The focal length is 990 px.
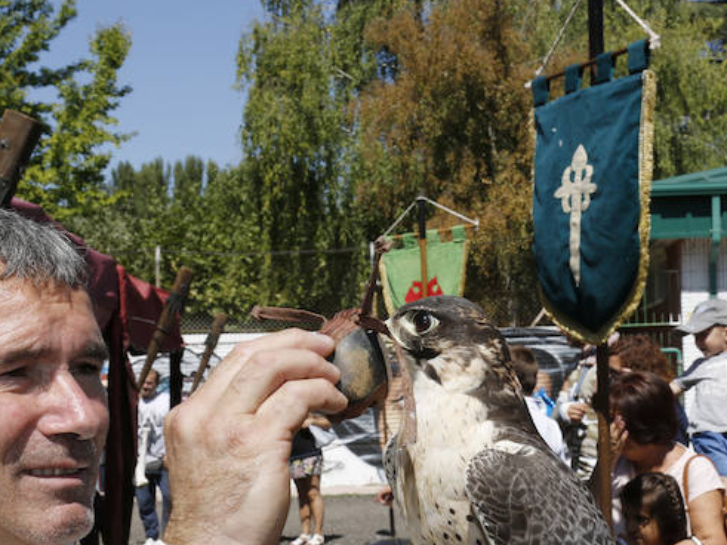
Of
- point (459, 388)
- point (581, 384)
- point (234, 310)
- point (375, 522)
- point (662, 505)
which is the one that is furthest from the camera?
point (234, 310)

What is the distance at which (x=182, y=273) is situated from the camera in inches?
274

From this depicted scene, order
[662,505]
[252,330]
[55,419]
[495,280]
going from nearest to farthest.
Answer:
1. [55,419]
2. [662,505]
3. [252,330]
4. [495,280]

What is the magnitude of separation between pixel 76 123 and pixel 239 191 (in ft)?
16.8

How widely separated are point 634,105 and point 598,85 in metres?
0.22

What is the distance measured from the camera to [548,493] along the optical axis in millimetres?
2457

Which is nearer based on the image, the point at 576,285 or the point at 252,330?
the point at 576,285

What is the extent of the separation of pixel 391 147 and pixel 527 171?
309cm

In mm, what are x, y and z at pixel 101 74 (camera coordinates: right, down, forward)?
(-4825, -3637, 18635)

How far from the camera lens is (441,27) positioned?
21590 mm

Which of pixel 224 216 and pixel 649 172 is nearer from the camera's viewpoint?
pixel 649 172

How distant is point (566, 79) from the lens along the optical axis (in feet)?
13.8

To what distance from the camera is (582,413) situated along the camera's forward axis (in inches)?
199

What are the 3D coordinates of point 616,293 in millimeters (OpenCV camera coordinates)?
(1051, 89, 4046)

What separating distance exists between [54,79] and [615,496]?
16.2 m

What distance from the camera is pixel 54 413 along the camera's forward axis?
4.74ft

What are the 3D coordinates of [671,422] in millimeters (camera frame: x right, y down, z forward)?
(1276, 622, 4007)

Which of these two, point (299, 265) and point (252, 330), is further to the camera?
point (299, 265)

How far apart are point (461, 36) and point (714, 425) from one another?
16612 millimetres

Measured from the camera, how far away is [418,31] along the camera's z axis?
21.8 meters

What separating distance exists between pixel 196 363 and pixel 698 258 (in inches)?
323

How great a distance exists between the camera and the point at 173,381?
1102 centimetres

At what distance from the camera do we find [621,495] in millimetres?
3960
